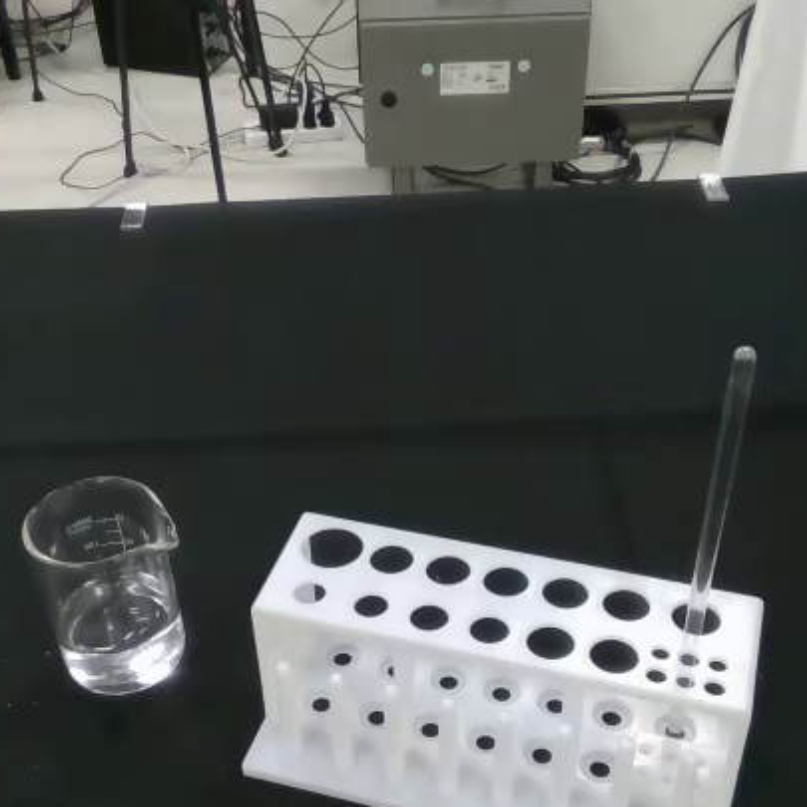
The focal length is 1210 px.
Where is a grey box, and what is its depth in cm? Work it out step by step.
Location: (473, 80)
Opposite edges: (363, 83), (584, 83)
Size in the image = 584 - 363 = 221 px
Real size: about 42.9 cm
Distance from the camera = focal length * real size / size in the image = 1210 * 42.9 / 221 = 234.9 cm
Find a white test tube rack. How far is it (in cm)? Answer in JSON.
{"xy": [513, 690], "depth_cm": 54.8}
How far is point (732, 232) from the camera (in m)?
0.996
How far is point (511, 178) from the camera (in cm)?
263.3
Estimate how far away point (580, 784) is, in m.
0.560
